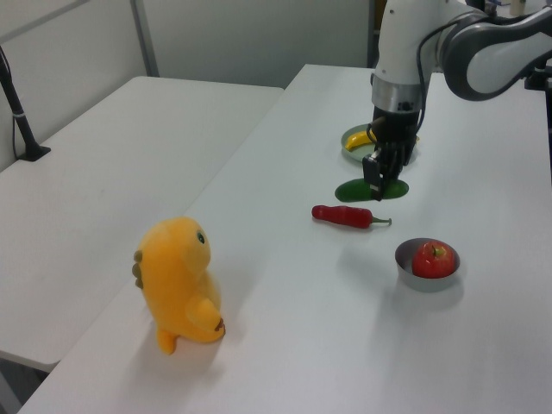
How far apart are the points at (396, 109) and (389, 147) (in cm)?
8.1
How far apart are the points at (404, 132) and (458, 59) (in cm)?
17.4
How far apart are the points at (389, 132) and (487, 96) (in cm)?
17.1
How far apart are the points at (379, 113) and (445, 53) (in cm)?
15.5
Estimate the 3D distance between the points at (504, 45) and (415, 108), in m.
0.17
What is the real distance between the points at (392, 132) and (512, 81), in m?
0.20
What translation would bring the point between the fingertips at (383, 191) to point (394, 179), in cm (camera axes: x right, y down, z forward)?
2.0, -2.2, -0.2
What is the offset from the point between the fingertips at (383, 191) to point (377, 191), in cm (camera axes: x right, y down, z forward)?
-1.8, 0.1, -3.6
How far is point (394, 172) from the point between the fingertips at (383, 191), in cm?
4.2
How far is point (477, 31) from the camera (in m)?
0.71
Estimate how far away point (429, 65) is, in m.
0.82
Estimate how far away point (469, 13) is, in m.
0.78
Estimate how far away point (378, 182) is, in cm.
91.2
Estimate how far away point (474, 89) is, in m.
0.72
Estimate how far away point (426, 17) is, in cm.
75.6
